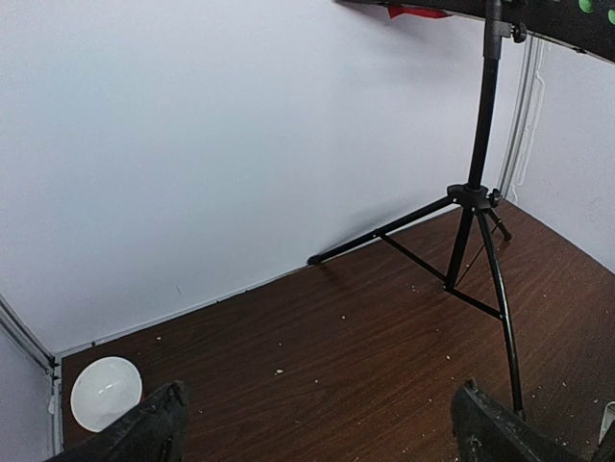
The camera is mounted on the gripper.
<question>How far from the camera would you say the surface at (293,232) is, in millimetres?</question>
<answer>approximately 569 millimeters</answer>
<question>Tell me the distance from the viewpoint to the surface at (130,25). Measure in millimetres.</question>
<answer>approximately 280 millimeters</answer>
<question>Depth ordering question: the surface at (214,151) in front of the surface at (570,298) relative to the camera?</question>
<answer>yes</answer>
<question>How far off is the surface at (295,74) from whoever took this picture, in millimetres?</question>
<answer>approximately 418 millimeters</answer>
